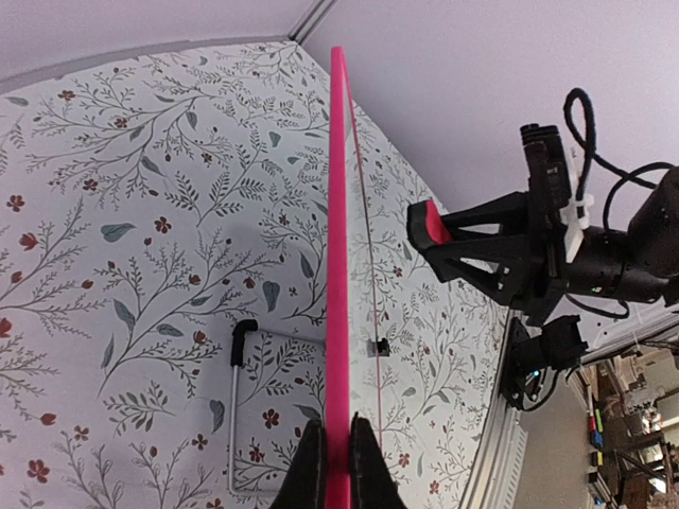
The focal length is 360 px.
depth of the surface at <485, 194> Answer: Roughly 69.3cm.
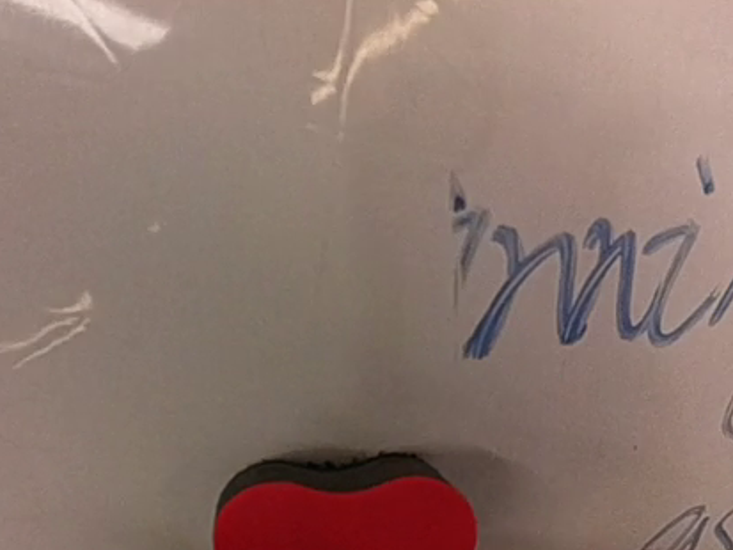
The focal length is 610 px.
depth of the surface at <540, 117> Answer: Roughly 8.2cm.
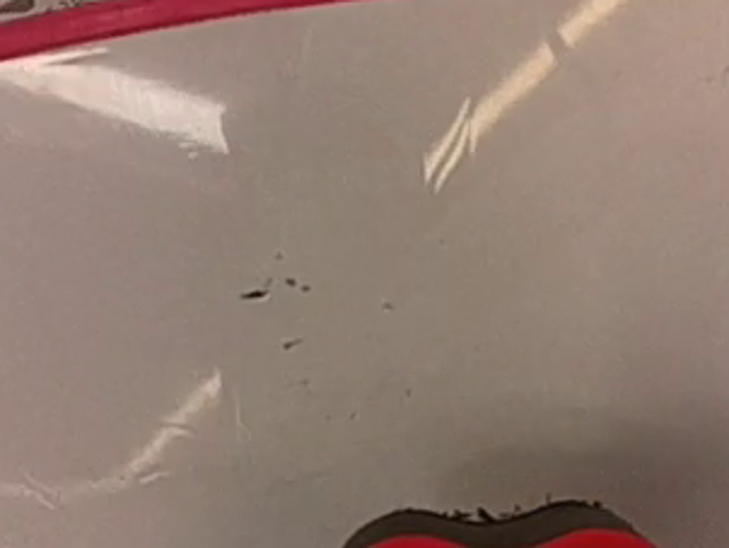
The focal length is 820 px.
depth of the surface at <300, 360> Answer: Roughly 12.6cm.
